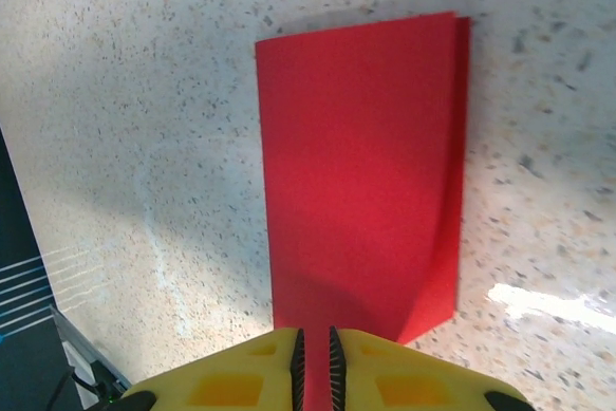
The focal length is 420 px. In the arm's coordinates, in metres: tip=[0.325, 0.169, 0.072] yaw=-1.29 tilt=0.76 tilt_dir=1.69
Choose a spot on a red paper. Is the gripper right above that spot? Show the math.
Red paper: at (365, 103)
Spot straight below the gripper: (447, 250)
Error right in the picture ≈ -0.034 m
Error up in the picture ≈ 0.045 m
Picture right, in the arm's axes = (cos(yaw), sin(yaw)) = (cos(-1.29), sin(-1.29)) = (0.277, -0.961)
Picture up, in the arm's axes = (-sin(yaw), cos(yaw)) = (0.961, 0.277)
Move = error right * picture right + error up * picture up = -0.034 * (0.277, -0.961) + 0.045 * (0.961, 0.277) = (0.034, 0.045) m
Target = tip + move = (0.325, 0.169) + (0.034, 0.045) = (0.359, 0.214) m
Length of the move = sqrt(0.034^2 + 0.045^2) = 0.056 m
Lined up (within 0.02 m)? 0.056 >= 0.02, so no
